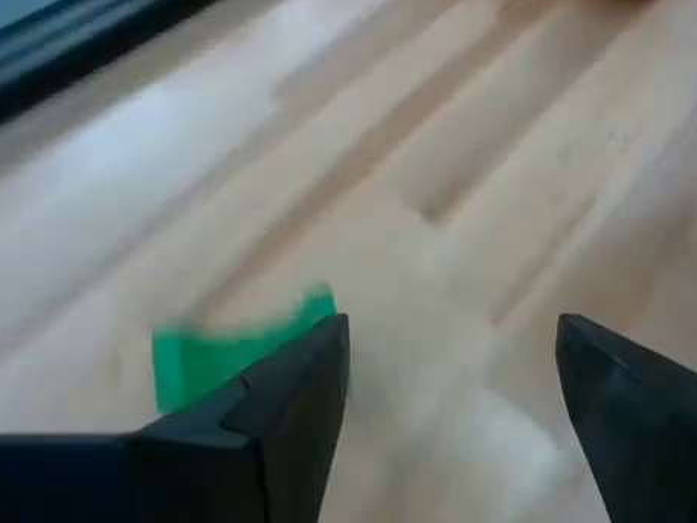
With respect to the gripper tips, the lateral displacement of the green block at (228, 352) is 2.9 in to the left.
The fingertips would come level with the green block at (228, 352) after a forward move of 1.9 in.
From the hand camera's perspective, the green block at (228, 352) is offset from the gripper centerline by 1.3 in down.
